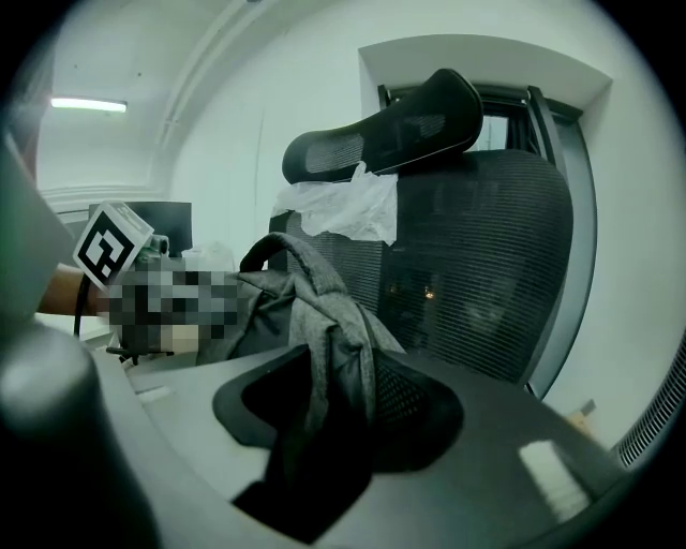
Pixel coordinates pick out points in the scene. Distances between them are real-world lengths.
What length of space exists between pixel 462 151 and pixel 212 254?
1203mm

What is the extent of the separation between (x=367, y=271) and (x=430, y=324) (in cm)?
12.2

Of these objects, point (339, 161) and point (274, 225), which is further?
point (274, 225)

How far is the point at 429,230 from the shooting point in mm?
201

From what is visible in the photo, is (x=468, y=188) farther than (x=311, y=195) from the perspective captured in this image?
No

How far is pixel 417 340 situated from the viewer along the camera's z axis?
0.683 feet

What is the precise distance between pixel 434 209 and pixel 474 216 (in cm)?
5.2

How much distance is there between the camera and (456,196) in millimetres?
175

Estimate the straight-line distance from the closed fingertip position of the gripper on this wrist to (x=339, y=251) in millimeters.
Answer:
201

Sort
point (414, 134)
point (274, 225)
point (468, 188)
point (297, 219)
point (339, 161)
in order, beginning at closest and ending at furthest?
point (468, 188) < point (414, 134) < point (339, 161) < point (297, 219) < point (274, 225)

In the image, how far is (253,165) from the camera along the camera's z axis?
2.372 ft

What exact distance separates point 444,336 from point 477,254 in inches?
4.43

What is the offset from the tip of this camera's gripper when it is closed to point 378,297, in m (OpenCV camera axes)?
(0.065, -0.012, 0.140)

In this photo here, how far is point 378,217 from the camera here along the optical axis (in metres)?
0.242

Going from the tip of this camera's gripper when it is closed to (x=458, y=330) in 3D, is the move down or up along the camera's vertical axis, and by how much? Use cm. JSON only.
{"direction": "down", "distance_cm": 2.4}

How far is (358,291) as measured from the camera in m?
0.268

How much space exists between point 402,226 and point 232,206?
106.8cm

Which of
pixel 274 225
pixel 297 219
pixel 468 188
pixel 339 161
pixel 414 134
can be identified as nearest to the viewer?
pixel 468 188

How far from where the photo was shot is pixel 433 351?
19.3 centimetres

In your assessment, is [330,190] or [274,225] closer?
[330,190]

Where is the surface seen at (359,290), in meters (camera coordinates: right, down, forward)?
(0.030, 0.032, 0.266)

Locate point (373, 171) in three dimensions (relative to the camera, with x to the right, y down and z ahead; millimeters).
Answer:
(54, -170, 248)

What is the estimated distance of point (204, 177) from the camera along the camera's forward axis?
3.691 ft

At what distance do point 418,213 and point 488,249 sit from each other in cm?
10.2

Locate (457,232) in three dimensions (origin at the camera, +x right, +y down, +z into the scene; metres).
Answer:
(0.146, -0.049, 0.177)

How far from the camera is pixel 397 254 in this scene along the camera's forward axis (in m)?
0.229

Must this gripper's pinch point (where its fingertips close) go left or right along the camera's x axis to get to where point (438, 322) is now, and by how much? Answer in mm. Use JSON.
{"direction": "right", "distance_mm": 136}
